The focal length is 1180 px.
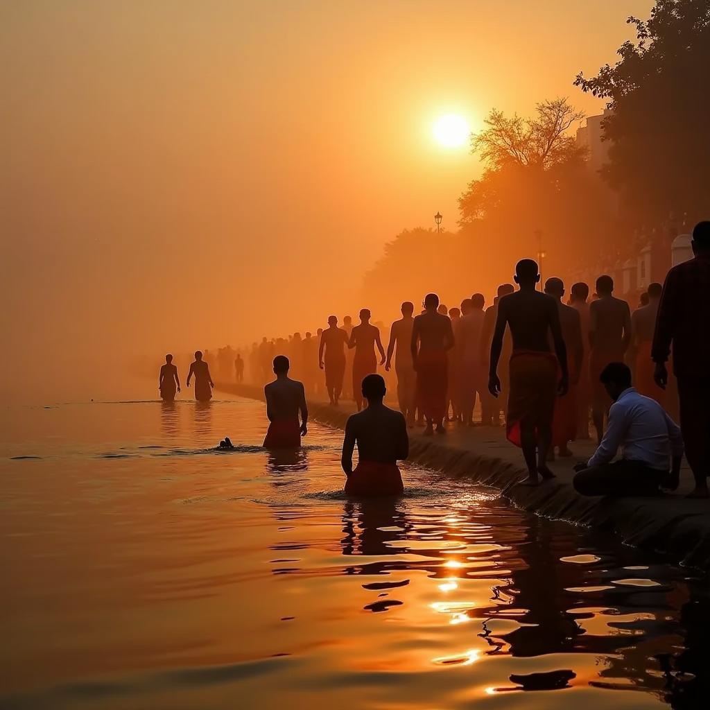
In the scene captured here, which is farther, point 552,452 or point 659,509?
point 552,452

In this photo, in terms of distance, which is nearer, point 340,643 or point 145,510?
point 340,643

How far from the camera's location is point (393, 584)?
23.7 feet

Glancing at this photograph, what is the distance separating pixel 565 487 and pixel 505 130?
6356cm

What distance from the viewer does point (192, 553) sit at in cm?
851

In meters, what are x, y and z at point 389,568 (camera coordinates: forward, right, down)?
(7.83, 0.23, 1.41)

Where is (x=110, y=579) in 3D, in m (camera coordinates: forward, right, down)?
(7.54, -1.56, 1.43)

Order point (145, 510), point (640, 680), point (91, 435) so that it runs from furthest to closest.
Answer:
1. point (91, 435)
2. point (145, 510)
3. point (640, 680)

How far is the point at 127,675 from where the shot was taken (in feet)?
17.0

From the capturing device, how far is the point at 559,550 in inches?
339

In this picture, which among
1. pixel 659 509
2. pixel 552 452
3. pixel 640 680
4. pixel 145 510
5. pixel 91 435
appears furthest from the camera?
pixel 91 435

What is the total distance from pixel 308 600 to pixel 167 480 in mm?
7663

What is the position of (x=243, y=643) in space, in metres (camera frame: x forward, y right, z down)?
(5.75, -0.54, 1.40)

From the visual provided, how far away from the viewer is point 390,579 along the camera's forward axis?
291 inches

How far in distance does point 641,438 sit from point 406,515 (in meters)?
2.31

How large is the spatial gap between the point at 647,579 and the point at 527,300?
451 centimetres

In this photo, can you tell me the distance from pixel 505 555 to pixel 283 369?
8871 millimetres

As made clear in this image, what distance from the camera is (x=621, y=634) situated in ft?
19.3

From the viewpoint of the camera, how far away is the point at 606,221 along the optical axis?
6225 centimetres

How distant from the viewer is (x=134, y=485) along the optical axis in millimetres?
13648

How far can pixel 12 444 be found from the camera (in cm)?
2134

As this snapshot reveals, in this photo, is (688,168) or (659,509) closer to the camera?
(659,509)

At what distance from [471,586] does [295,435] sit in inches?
421
